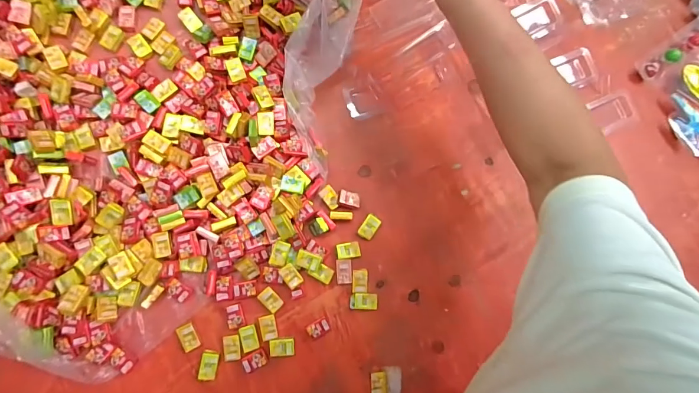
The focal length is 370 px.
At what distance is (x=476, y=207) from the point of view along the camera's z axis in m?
0.446

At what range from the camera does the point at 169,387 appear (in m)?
0.378

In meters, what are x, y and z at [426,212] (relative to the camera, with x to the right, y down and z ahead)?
(0.091, 0.019, 0.435)

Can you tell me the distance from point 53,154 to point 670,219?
745 mm

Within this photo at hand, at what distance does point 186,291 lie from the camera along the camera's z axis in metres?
0.387

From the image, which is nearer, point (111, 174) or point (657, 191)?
point (111, 174)

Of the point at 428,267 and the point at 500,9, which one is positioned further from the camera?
the point at 428,267

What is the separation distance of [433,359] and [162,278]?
306mm

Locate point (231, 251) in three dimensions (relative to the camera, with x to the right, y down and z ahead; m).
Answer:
(-0.121, 0.057, 0.379)

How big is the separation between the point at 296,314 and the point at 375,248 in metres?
0.114

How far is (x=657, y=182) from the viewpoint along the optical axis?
485 millimetres

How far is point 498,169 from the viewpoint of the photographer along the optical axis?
0.455m

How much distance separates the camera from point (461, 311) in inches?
16.79

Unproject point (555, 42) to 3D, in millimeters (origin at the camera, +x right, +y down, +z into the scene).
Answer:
(275, -205, 490)

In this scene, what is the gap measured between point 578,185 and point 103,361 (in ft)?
1.538

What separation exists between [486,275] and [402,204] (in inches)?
5.19

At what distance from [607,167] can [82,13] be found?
544 millimetres

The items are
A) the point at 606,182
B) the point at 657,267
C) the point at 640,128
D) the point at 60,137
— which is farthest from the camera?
the point at 640,128

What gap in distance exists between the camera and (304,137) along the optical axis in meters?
0.398

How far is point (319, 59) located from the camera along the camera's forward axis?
1.374 ft

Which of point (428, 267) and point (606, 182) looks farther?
point (428, 267)

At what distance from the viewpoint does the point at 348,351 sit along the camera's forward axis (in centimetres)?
40.5

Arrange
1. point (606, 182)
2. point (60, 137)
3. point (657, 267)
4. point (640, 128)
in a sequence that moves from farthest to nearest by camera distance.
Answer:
point (640, 128), point (60, 137), point (606, 182), point (657, 267)
